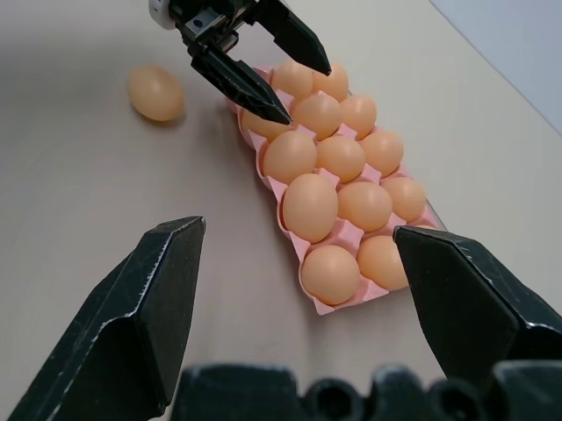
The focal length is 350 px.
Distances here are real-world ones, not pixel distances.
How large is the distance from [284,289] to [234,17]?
187mm

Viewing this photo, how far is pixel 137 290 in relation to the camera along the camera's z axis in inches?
2.41

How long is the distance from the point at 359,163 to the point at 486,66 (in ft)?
1.619

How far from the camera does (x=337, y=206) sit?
0.795ft

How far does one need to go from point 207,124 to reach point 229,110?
0.098ft

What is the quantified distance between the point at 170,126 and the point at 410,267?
0.239 meters

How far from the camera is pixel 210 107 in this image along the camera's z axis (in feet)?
1.020

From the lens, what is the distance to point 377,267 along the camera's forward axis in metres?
0.239

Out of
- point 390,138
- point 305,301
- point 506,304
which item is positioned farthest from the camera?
point 390,138

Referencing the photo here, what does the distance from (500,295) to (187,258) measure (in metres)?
0.066

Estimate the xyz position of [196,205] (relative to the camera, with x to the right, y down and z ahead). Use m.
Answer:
(-0.058, -0.003, 0.254)

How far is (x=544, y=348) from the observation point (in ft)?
0.191

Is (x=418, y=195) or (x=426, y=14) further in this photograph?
(x=426, y=14)

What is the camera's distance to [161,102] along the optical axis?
0.260 meters

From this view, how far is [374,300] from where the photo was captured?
26.4 centimetres

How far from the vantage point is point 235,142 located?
11.85 inches

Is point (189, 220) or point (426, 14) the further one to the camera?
point (426, 14)

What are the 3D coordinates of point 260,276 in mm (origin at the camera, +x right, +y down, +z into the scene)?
(-11, 47, 242)

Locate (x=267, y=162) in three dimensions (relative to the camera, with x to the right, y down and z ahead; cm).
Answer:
(-0.6, -3.5, 25.9)

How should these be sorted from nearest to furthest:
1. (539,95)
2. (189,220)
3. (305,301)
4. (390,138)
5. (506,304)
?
(506,304) → (189,220) → (305,301) → (390,138) → (539,95)

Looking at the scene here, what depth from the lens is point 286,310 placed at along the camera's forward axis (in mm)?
234

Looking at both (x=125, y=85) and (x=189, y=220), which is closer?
(x=189, y=220)

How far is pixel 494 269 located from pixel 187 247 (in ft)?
0.218
